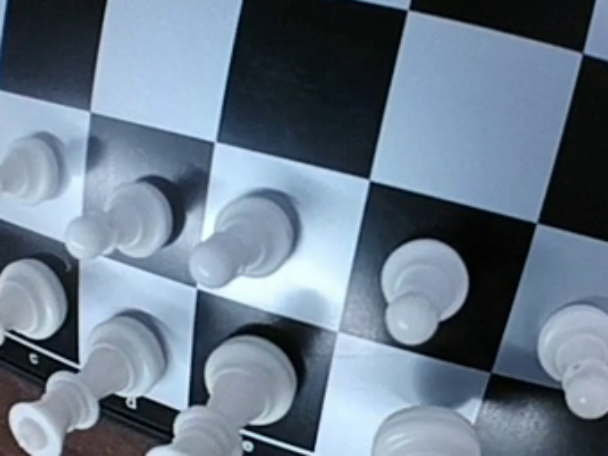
Q1. What depth does the camera see the board at (549, 36) at?
A1. 9.4cm.

Q2. Give an estimate of the distance between the board at (549, 36) and the spot at pixel (149, 263).
A2. 9.3cm.

Q3. Please tell me the depth of the spot at pixel (485, 188) as seen from the camera.
A3. 10.4cm.

Q4. Please report the distance between the lens and the spot at pixel (322, 442).
A4. 12.9cm.

Q5. Depth reading at the spot at pixel (267, 158)?
A5. 11.6cm.

Q6. Of the spot at pixel (419, 79) and the spot at pixel (113, 122), which sits deeper in the scene?
A6. The spot at pixel (113, 122).

Q7. For this image, determine the depth of the spot at pixel (240, 97).
A7. 11.4cm.

Q8. For this image, is the spot at pixel (149, 263) less than 6.4cm away from the camera? True or false?
A8. False.

